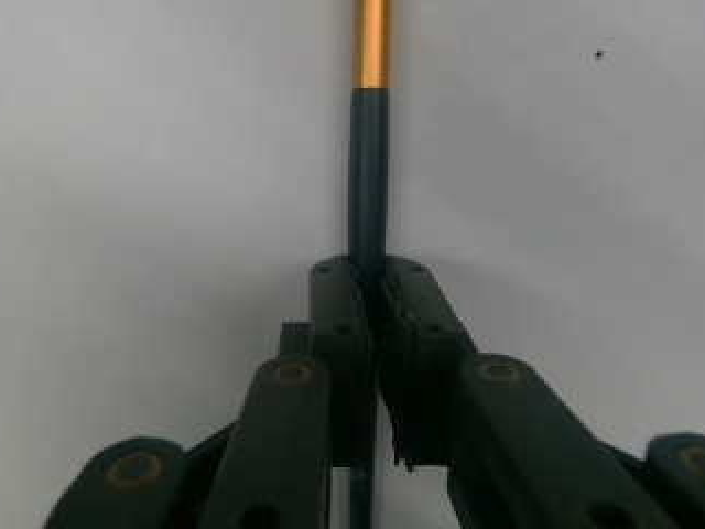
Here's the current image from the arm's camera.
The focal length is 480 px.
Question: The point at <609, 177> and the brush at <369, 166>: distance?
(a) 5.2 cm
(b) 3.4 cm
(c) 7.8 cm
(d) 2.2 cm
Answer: a

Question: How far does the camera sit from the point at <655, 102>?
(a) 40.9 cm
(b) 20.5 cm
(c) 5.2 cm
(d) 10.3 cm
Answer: d

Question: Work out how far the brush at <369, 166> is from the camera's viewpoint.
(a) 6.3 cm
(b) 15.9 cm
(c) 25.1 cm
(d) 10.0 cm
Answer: d

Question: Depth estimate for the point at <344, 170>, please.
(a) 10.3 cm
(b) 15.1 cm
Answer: a

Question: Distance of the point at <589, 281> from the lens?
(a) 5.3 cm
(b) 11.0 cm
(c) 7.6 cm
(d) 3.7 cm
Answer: b

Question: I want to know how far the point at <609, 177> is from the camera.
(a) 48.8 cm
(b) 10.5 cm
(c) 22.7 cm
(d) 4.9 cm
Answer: b

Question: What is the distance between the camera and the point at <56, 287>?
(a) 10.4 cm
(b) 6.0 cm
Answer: a

